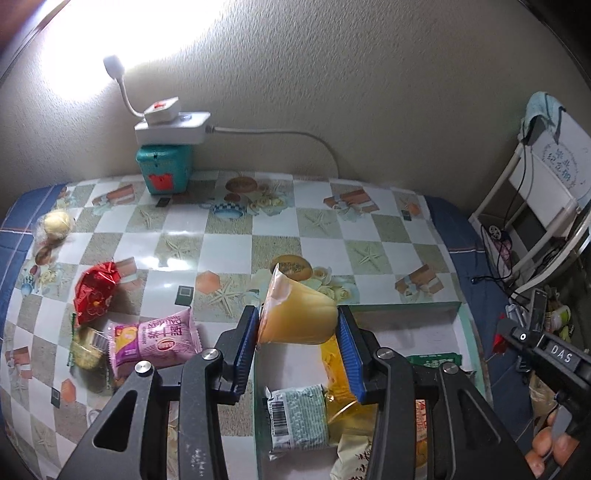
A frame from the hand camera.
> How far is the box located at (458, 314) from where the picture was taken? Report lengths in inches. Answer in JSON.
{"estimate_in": 10}
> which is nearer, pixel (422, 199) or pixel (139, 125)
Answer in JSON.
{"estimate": "pixel (139, 125)"}
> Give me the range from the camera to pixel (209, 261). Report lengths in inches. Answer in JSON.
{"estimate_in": 10}
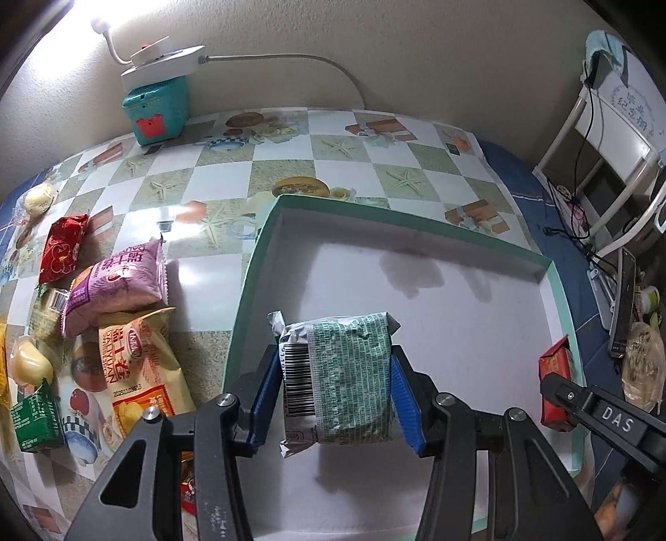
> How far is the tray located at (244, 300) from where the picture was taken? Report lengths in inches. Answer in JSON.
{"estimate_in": 6}
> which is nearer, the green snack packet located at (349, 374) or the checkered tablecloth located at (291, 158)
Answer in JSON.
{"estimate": "green snack packet"}
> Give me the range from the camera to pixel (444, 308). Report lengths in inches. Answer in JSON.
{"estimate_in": 7}
